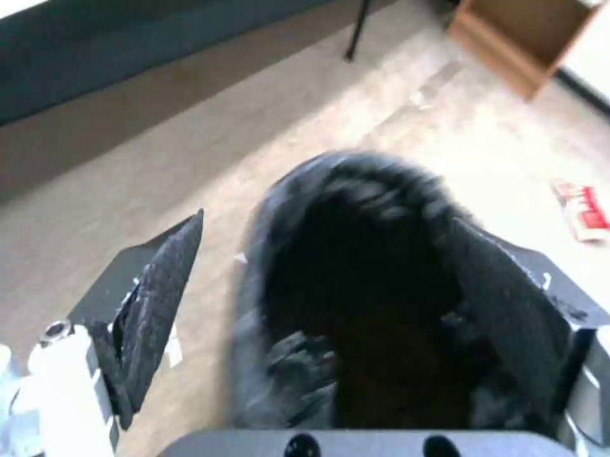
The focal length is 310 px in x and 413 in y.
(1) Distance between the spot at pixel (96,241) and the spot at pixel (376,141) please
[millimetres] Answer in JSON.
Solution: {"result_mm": 614}
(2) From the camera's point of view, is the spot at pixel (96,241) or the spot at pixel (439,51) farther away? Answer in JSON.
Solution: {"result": "spot at pixel (439,51)"}
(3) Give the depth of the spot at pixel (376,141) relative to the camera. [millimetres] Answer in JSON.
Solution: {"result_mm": 782}
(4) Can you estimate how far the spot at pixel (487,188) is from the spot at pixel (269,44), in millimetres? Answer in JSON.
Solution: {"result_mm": 664}
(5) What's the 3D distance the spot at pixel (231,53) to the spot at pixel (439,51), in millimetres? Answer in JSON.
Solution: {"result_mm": 811}
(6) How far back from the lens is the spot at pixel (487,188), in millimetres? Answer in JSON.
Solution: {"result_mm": 829}
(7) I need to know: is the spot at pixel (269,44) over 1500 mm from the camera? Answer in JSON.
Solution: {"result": false}
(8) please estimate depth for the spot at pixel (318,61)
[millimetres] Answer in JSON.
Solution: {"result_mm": 892}
